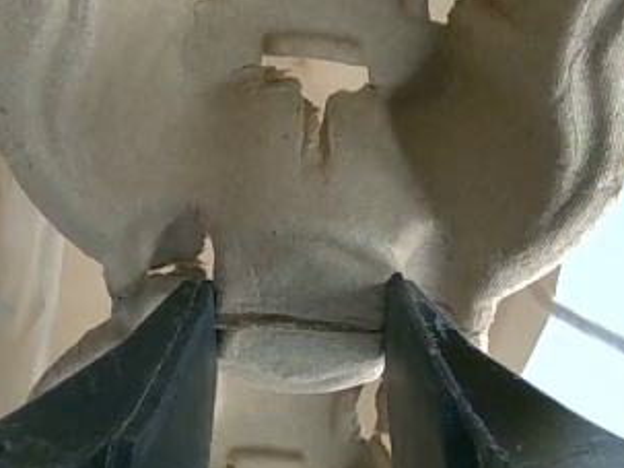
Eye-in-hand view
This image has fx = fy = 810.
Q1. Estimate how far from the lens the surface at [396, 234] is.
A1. 144 mm

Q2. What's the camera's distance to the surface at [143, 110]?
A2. 142 mm

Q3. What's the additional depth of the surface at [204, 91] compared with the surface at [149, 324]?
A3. 37 mm

